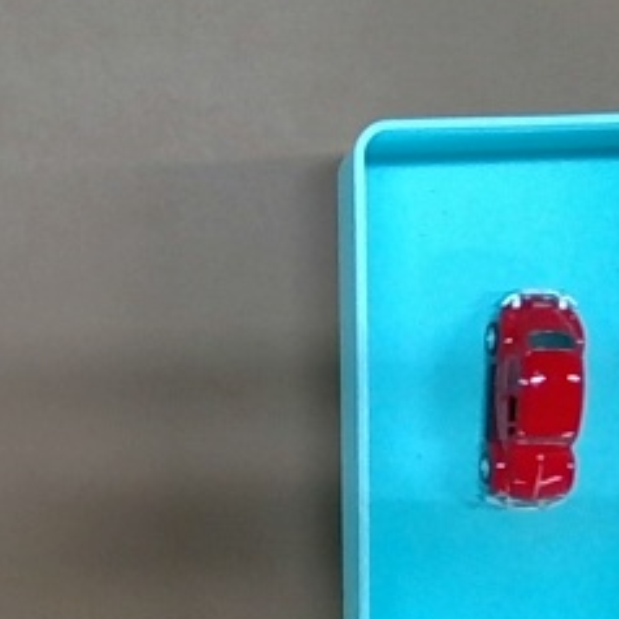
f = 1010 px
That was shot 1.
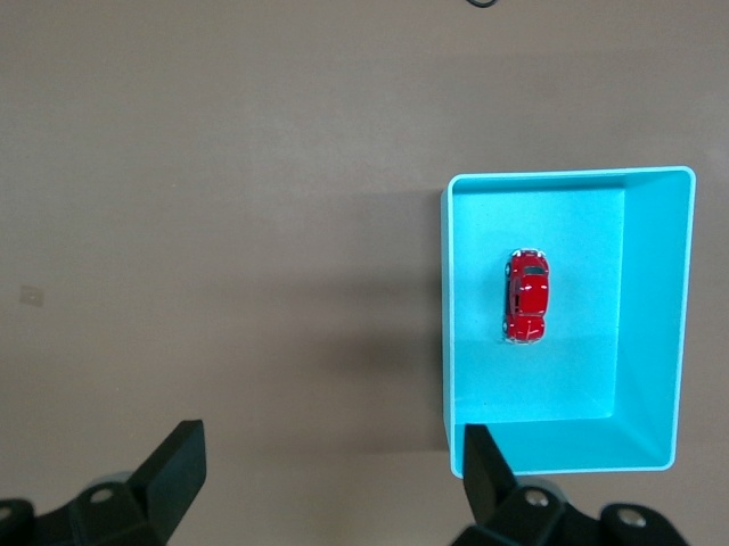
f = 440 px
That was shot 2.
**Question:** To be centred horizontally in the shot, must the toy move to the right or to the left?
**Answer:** left

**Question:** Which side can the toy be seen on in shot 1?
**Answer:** right

